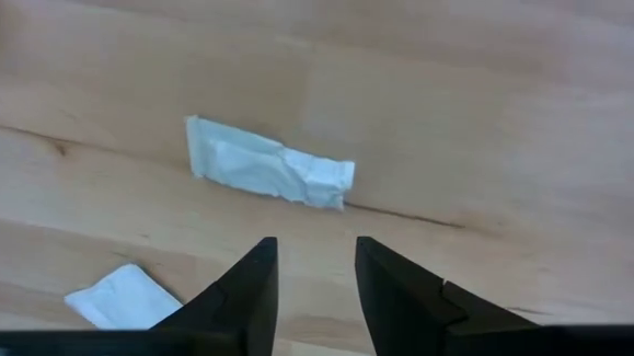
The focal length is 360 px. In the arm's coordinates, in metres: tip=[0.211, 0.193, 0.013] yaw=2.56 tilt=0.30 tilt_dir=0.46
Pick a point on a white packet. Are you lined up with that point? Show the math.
White packet: at (122, 296)
Where the gripper would land: (329, 211)
Offset right in the picture ~ -0.096 m
Offset up in the picture ~ -0.061 m
Picture right, in the arm's axes = (cos(yaw), sin(yaw)) = (cos(2.56), sin(2.56)) = (-0.836, 0.549)
Picture up, in the arm's axes = (-sin(yaw), cos(yaw)) = (-0.549, -0.836)
Move = offset right * picture right + offset up * picture up = -0.096 * (-0.836, 0.549) + (-0.061) * (-0.549, -0.836) = (0.114, -0.002) m
Goal = tip + move = (0.211, 0.193) + (0.114, -0.002) = (0.325, 0.191) m
Distance to move = sqrt(0.114**2 + (-0.002)**2) = 0.114 m
Lined up (within 0.02 m)? 0.114 >= 0.02, so no
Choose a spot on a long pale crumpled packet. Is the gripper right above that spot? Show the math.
Long pale crumpled packet: at (269, 170)
Where the gripper would land: (329, 211)
Offset right in the picture ~ -0.020 m
Offset up in the picture ~ 0.016 m
Picture right, in the arm's axes = (cos(yaw), sin(yaw)) = (cos(2.56), sin(2.56)) = (-0.836, 0.549)
Picture up, in the arm's axes = (-sin(yaw), cos(yaw)) = (-0.549, -0.836)
Move = offset right * picture right + offset up * picture up = -0.020 * (-0.836, 0.549) + 0.016 * (-0.549, -0.836) = (0.008, -0.024) m
Goal = tip + move = (0.211, 0.193) + (0.008, -0.024) = (0.219, 0.169) m
Distance to move = sqrt(0.008**2 + (-0.024)**2) = 0.025 m
Lined up (within 0.02 m)? 0.025 >= 0.02, so no
